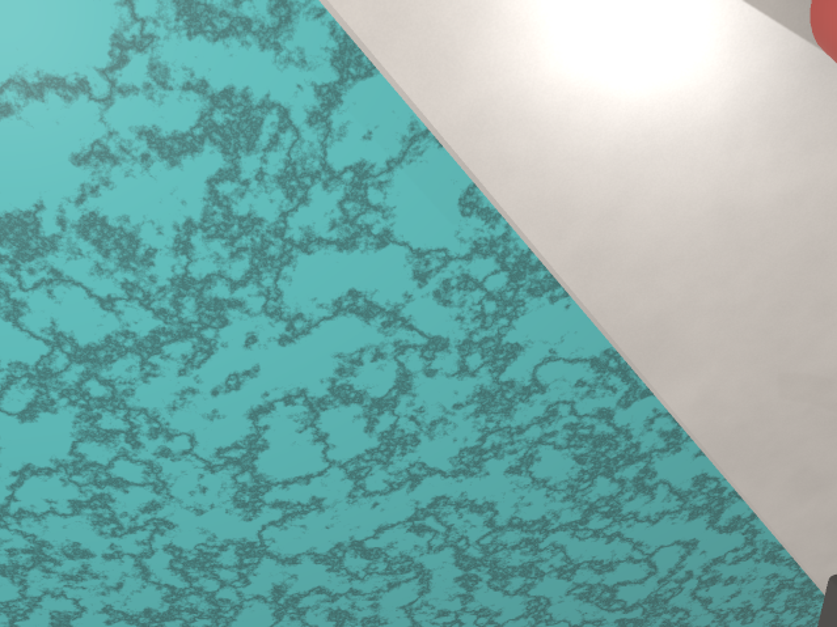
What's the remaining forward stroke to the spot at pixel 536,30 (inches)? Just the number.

6

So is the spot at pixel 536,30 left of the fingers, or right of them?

right

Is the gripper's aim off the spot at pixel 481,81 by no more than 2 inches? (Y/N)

N.

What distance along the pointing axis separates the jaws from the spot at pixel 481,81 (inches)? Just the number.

7

